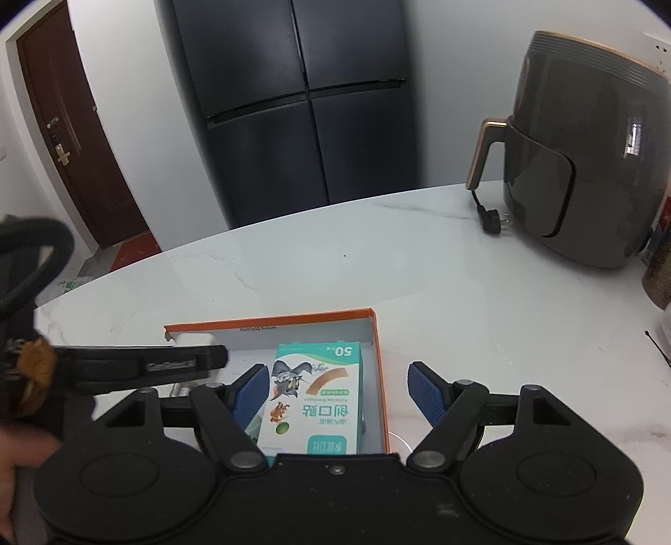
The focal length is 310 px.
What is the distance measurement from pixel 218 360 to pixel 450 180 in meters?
1.19

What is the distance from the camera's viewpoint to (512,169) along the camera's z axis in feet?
1.20

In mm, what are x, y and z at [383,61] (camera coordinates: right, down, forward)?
(170, -883, 941)

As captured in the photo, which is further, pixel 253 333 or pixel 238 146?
pixel 238 146

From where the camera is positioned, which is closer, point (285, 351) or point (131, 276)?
point (285, 351)

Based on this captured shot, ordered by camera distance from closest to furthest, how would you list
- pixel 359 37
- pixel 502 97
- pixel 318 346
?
pixel 318 346 → pixel 502 97 → pixel 359 37

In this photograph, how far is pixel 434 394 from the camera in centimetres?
10.1

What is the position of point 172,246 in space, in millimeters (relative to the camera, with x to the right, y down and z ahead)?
(-747, -214, 1262)

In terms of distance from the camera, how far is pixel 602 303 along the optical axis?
29.4 cm

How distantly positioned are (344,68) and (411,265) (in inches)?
38.38

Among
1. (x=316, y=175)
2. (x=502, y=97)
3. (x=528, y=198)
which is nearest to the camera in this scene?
(x=528, y=198)

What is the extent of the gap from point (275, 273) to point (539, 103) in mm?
415

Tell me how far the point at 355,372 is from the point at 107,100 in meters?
1.27

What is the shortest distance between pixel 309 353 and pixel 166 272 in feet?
1.15

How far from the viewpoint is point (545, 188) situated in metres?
0.31

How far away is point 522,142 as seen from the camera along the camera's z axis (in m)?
0.31

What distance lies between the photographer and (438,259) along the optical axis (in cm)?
39.0

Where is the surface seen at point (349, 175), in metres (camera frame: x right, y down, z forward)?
(0.047, -0.500, 1.259)

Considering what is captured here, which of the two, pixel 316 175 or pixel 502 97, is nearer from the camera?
pixel 502 97

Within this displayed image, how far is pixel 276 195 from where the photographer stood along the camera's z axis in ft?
4.14

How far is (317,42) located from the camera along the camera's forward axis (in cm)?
85.0

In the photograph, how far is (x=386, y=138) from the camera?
3.825 ft

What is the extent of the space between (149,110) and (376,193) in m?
1.02
